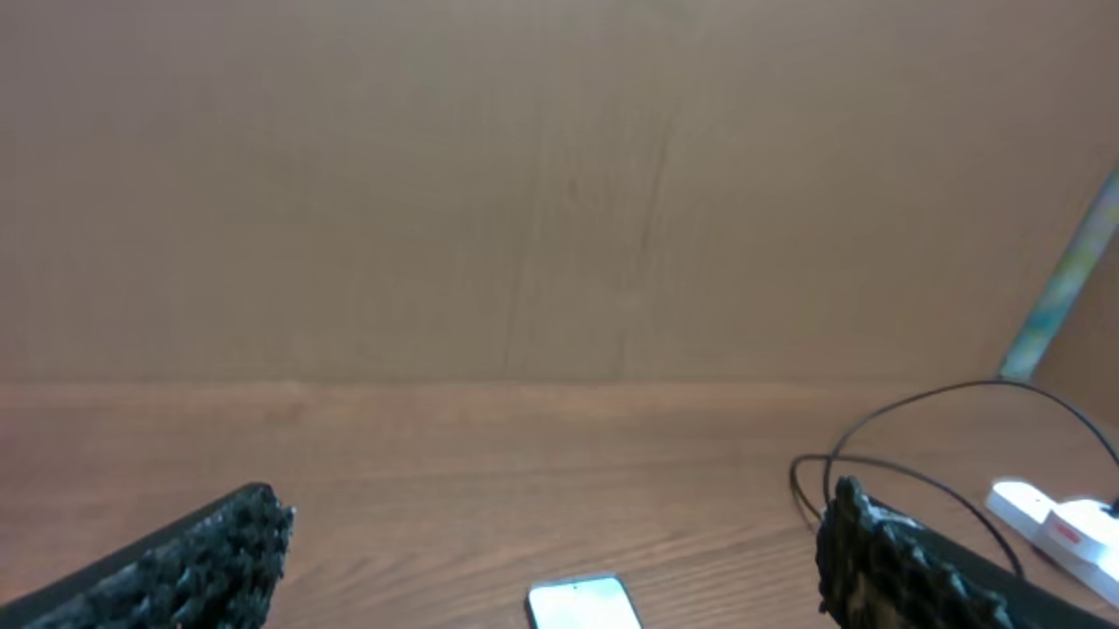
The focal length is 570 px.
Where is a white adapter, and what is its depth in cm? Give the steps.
Pixel: (1070, 530)
Endpoints: (1049, 554), (1089, 499)
Size in the image = √((1089 − 1049)² + (554 − 499)²) = 68 px
True size ≈ 6.4 cm
Distance = focal length × true size / size in the image = 570 × 6.4 / 68 = 53.6 cm
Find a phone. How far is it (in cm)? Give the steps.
Pixel: (572, 603)
Endpoints: (527, 601), (630, 601)
Size in the image = 630 − 527 = 103 px
True size ≈ 7.6 cm
Distance = focal length × true size / size in the image = 570 × 7.6 / 103 = 42.1 cm
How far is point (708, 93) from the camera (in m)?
0.62
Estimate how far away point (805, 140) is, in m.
0.67
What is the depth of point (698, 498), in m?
0.55
